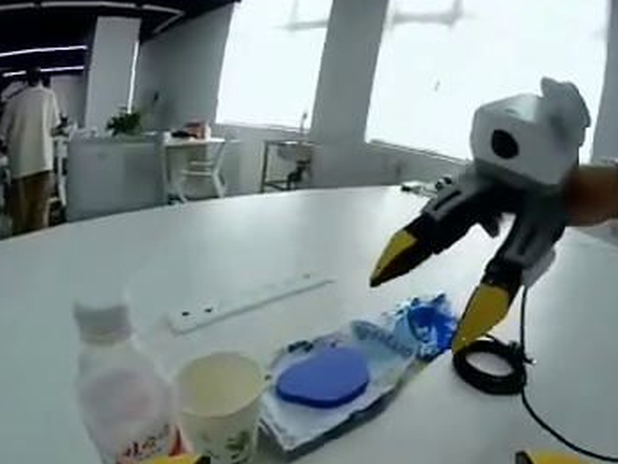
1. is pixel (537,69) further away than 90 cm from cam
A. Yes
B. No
A
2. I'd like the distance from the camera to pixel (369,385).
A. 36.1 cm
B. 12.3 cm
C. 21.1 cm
A
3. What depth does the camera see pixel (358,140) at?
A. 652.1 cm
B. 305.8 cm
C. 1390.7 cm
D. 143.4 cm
B
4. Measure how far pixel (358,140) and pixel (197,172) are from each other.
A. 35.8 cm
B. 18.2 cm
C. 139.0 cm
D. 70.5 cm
C
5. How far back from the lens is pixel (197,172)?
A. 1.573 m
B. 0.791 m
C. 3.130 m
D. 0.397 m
C
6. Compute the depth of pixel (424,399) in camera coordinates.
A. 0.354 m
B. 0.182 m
A
